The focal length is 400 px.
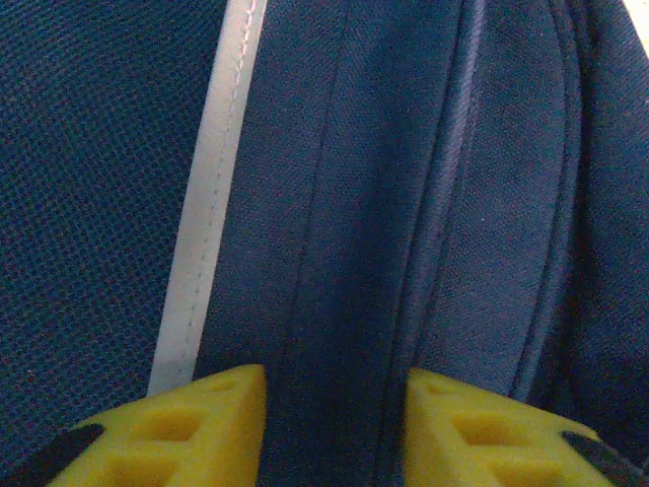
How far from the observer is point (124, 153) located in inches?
3.73

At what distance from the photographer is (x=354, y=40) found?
0.101 m

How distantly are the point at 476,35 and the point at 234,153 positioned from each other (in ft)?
0.201

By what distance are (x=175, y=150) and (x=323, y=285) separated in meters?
0.048

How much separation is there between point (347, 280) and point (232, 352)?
0.032 meters

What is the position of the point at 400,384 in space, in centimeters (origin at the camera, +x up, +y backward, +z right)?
(-3.1, -8.7, 1.7)

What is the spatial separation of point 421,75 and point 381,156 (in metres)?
0.020

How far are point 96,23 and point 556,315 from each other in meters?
0.139

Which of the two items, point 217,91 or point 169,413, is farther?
point 217,91

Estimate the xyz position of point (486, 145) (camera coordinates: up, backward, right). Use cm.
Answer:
(2.4, -9.9, 4.1)

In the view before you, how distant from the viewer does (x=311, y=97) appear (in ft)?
0.326

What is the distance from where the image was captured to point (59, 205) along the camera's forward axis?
93 mm

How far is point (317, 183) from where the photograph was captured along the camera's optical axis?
0.323ft

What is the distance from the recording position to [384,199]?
0.306 feet

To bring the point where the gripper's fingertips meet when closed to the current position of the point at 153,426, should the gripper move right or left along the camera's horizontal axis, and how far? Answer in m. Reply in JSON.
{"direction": "left", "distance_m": 0.032}

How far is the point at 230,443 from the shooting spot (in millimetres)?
67

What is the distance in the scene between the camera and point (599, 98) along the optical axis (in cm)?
10.1

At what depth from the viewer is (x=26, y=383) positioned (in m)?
0.089

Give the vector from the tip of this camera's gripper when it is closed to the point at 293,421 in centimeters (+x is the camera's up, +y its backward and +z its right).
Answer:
(-0.8, 0.0, -0.9)

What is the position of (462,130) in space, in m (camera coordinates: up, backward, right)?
(0.025, -0.087, 0.031)

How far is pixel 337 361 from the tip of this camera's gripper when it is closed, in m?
0.006

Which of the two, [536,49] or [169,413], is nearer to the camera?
[169,413]
